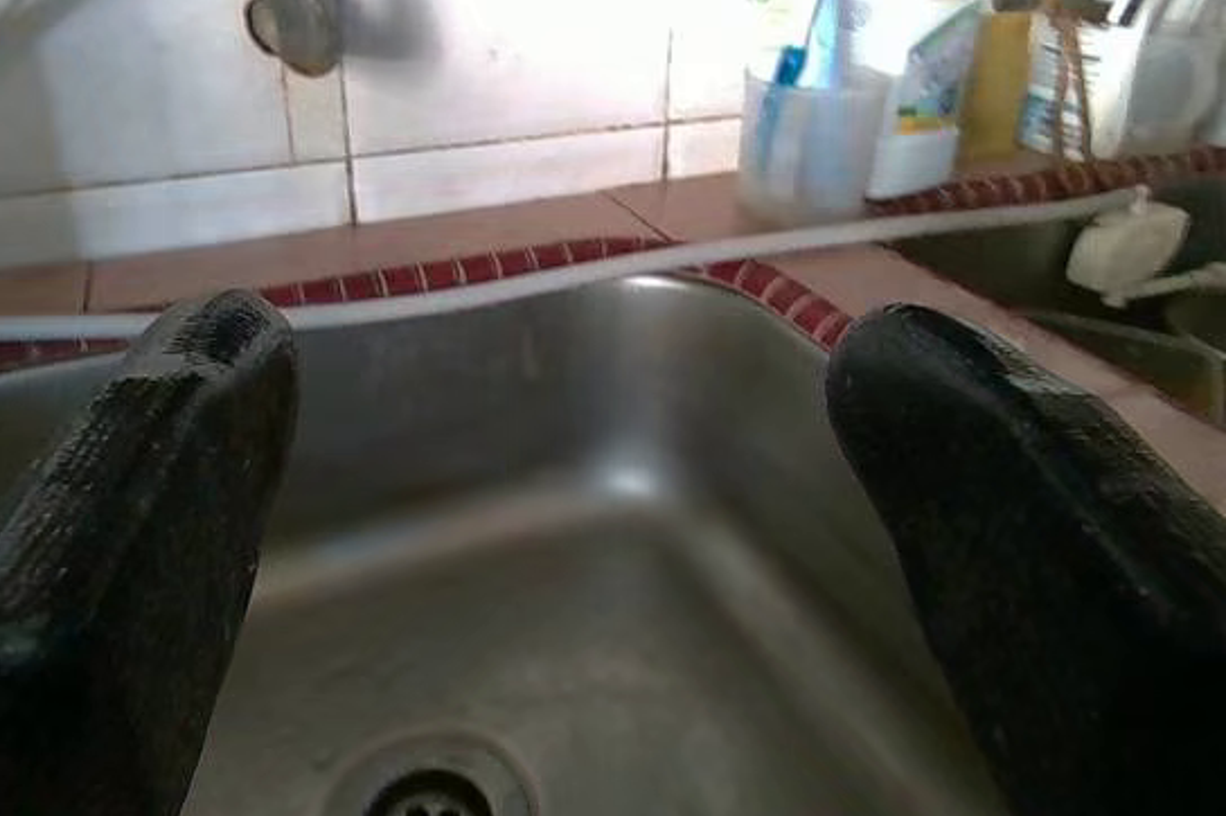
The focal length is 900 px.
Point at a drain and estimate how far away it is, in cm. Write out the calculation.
Pixel: (427, 776)
Opposite edges: (343, 776), (519, 776)
Span in the image = 519 - 343 = 176 px
Actual span: about 7.3 cm
Distance = focal length * actual span / span in the image = 900 * 7.3 / 176 = 37.3 cm
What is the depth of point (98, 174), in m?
0.434
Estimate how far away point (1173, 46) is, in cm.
57.1
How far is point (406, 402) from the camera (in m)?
0.439
